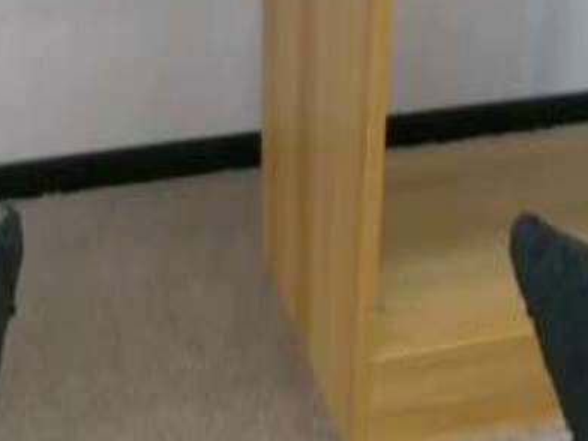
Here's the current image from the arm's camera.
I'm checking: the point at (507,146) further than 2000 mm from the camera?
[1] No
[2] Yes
1
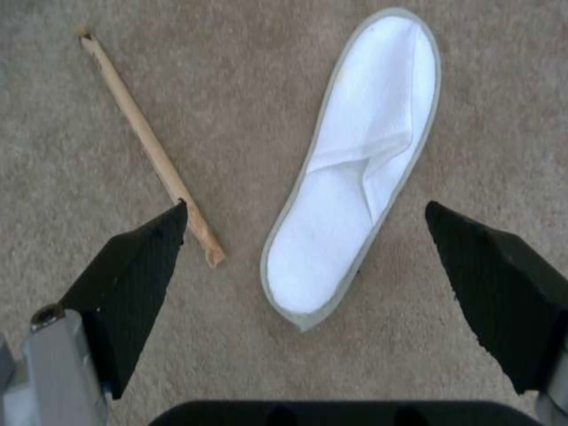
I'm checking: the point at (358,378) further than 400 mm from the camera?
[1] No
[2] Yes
1
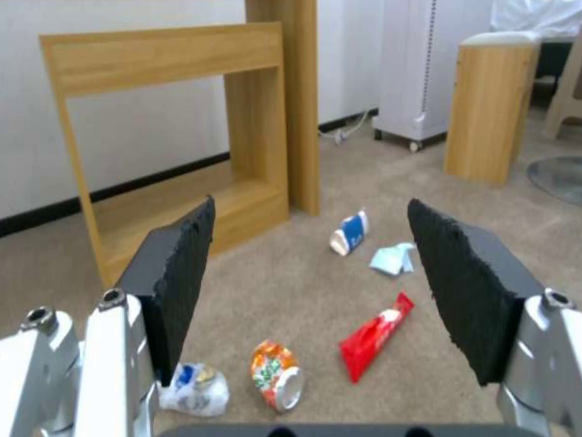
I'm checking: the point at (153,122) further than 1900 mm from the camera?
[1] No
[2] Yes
1
